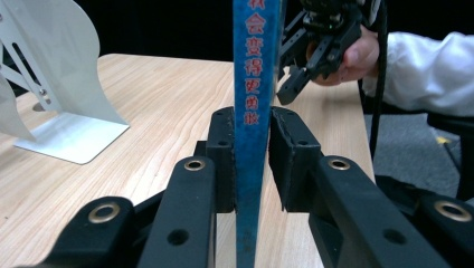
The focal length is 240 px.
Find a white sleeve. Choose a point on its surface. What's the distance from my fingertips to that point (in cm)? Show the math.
Where the fingertips would meet: pixel (247, 123), depth: about 10.8 cm
White sleeve: pixel (429, 64), depth: about 32.4 cm
Forward = object depth - fingertip depth = 32.4 - 10.8 = 21.6 cm
Right of the fingertips: about 25.5 cm
Down from the fingertips: about -9.0 cm
Total distance = sqrt(forward^2 + right^2 + down^2) = sqrt(21.6^2 + 25.5^2 + (-9.0)^2) = 34.6 cm
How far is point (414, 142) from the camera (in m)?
1.22
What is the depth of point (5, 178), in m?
0.28
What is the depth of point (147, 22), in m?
1.00
